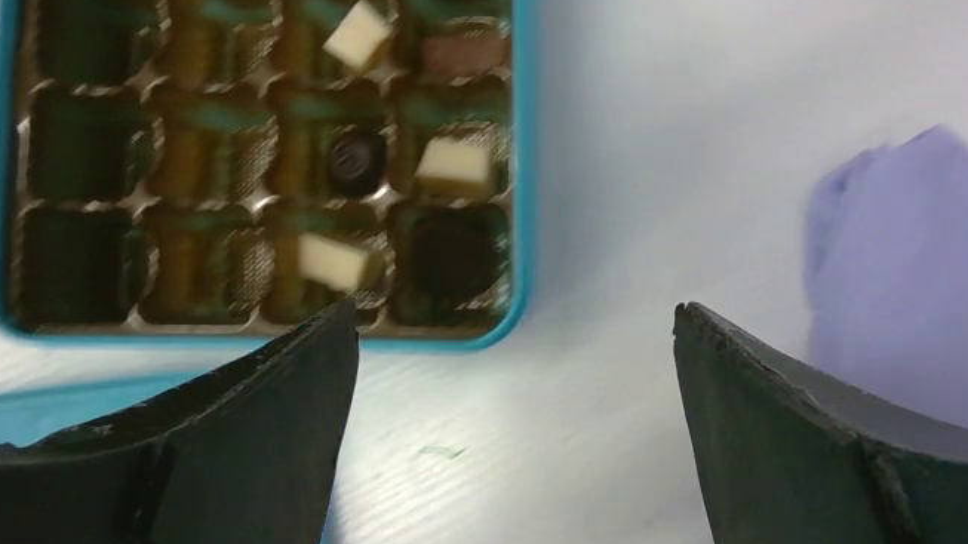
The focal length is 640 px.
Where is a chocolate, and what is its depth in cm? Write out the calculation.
Position in the image: (357, 31)
Opposite edges: (342, 62), (380, 13)
Span in pixels = √((380 − 342)² + (62 − 13)²) = 62 px
Actual span ≈ 2.2 cm
Depth = focal length × actual span ÷ span in pixels = 640 × 2.2 ÷ 62 = 22.7 cm
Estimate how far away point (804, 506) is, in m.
0.08
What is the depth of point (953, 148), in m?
0.19
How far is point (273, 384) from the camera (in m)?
0.10
